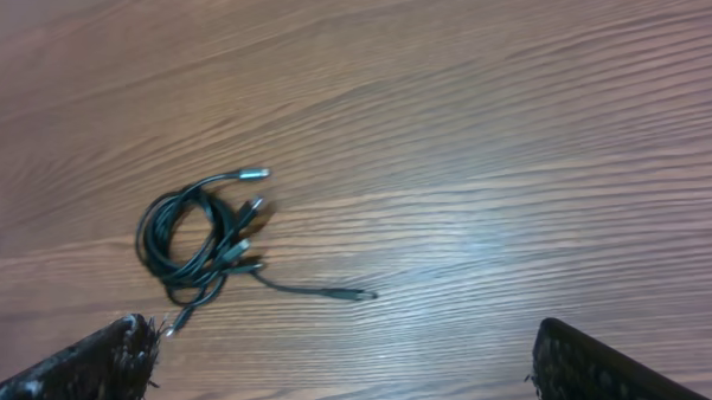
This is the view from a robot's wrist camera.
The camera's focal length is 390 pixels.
nearer item, pixel <126, 83> vs pixel <247, 362>: pixel <247, 362>
pixel <634, 357> depth from viewpoint (cm): 27
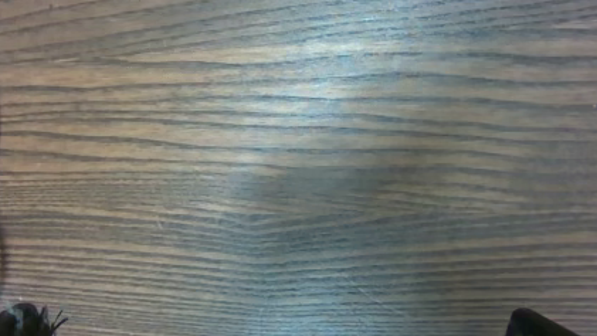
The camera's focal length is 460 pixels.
nearer item, pixel <301, 65> vs pixel <29, 227>: pixel <301, 65>
pixel <217, 141> depth from viewpoint (cm): 20
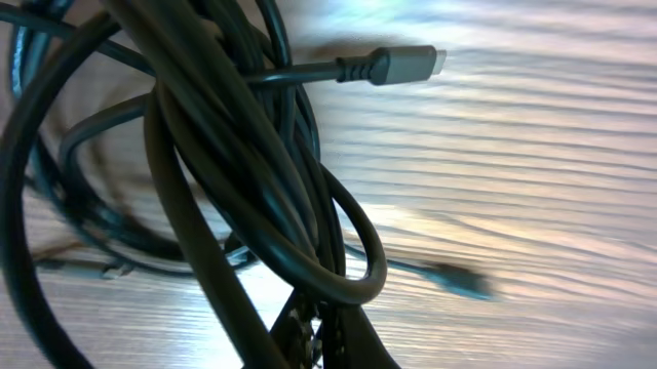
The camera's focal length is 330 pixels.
nearer item, pixel <412, 178> vs pixel <431, 49>: pixel <431, 49>
pixel <64, 120> depth from viewpoint (cm): 13
